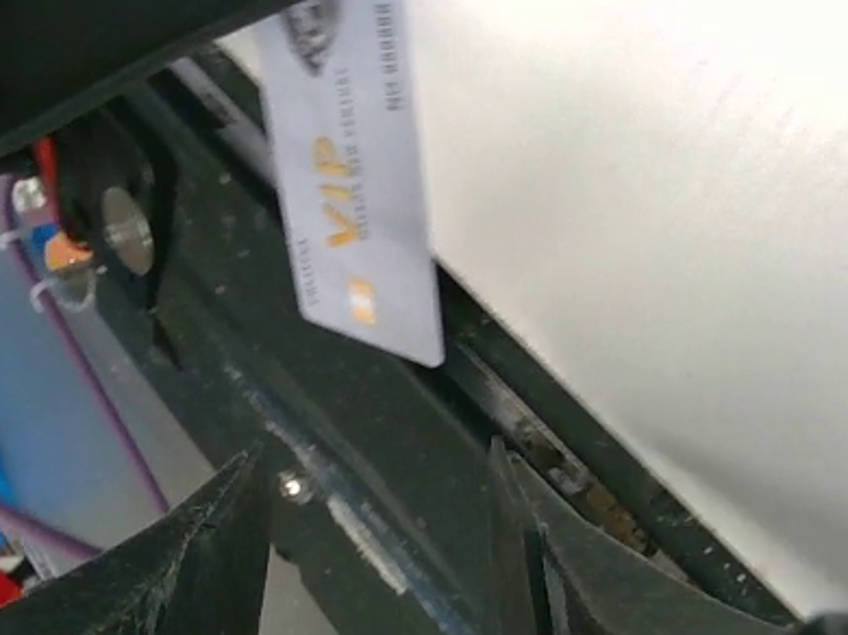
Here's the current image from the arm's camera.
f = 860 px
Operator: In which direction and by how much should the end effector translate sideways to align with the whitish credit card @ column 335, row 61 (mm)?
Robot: 10 mm left.
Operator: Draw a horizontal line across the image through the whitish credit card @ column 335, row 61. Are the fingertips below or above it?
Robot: Below.
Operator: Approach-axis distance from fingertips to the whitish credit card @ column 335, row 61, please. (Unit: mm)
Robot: 85 mm.
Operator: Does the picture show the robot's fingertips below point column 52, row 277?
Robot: Yes.
